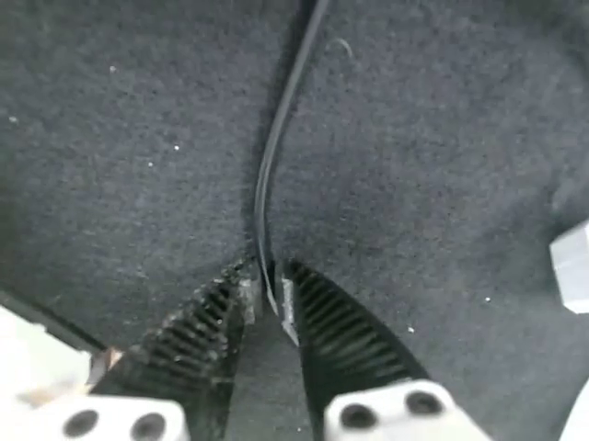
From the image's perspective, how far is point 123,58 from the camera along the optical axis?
11.5 cm

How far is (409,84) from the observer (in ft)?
0.408

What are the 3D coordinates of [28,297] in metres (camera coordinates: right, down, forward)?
(-0.084, 0.027, 0.135)

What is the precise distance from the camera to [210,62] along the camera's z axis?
0.118 meters

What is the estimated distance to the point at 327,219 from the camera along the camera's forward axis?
136mm

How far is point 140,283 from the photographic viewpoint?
0.136m

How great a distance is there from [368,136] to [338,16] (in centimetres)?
3.5

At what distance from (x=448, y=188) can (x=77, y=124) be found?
0.374ft

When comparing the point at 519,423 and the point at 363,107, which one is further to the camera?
the point at 519,423

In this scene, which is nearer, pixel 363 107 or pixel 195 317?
pixel 195 317

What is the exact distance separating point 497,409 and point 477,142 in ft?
0.347

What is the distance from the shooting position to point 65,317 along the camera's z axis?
0.138m

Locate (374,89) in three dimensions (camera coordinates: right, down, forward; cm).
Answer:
(2.5, -3.7, 12.4)

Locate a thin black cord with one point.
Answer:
(271, 152)

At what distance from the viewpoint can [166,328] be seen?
3.92 inches

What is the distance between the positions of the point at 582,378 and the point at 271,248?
132 millimetres

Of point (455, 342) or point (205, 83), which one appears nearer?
point (205, 83)

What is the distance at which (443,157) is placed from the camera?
0.432 ft
